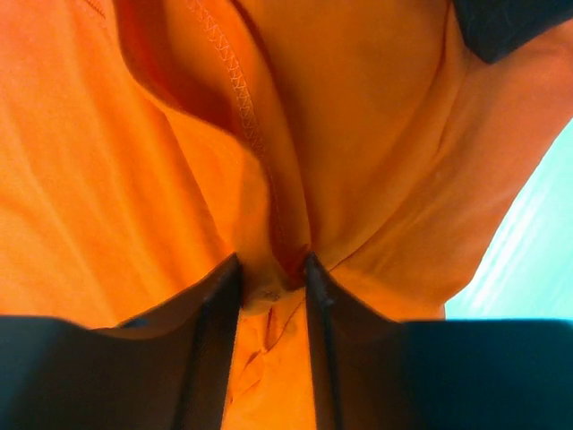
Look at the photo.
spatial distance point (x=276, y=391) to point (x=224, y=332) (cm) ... 10.1
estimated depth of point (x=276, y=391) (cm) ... 18.0
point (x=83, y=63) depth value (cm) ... 14.8
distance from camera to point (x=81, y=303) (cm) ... 19.8
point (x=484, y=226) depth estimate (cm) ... 13.8
